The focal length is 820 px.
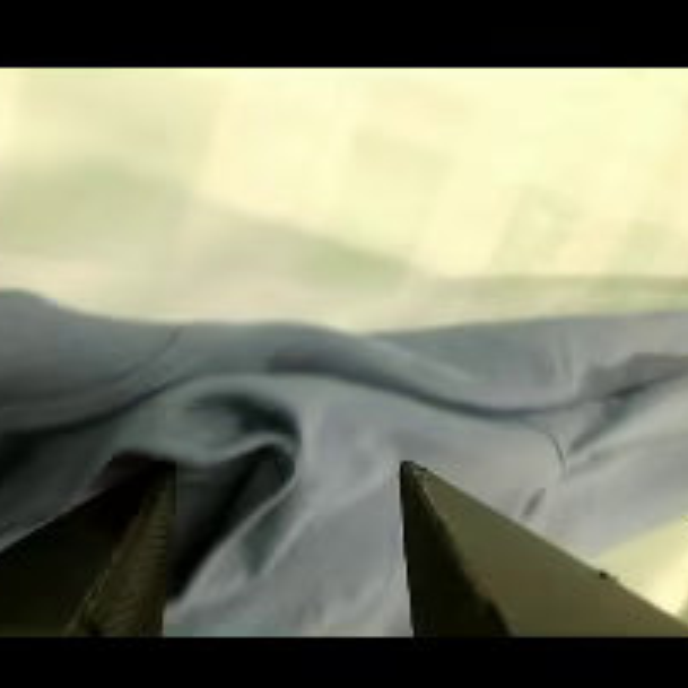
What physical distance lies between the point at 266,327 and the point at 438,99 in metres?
0.076

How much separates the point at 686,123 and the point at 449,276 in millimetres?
130

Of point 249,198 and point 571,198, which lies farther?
point 571,198

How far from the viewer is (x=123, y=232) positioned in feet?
0.558

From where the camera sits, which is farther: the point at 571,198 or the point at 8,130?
the point at 571,198

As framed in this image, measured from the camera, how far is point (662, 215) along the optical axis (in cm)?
34.1

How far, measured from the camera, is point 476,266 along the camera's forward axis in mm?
265

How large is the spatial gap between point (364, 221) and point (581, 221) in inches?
4.42

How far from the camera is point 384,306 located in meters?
0.243

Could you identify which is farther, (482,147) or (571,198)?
(571,198)

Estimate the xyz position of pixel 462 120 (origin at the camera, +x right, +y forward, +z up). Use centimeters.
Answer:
(3.3, 22.8, 6.2)

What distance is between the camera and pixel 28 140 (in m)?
0.147

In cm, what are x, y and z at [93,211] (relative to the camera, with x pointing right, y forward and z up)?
(-5.1, 16.3, 2.7)

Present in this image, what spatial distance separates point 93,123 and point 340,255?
0.082 meters

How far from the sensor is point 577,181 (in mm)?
284

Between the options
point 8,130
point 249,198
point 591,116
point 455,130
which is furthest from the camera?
point 591,116

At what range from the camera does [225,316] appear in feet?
0.659

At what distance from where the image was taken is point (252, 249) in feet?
0.646

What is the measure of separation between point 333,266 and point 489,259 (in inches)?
2.80

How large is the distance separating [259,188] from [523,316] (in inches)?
5.67

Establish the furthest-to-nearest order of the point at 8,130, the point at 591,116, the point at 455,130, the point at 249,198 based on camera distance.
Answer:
the point at 591,116, the point at 455,130, the point at 249,198, the point at 8,130

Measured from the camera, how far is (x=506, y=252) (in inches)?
10.80

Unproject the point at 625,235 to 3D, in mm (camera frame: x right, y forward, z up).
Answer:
(110, 327, 43)
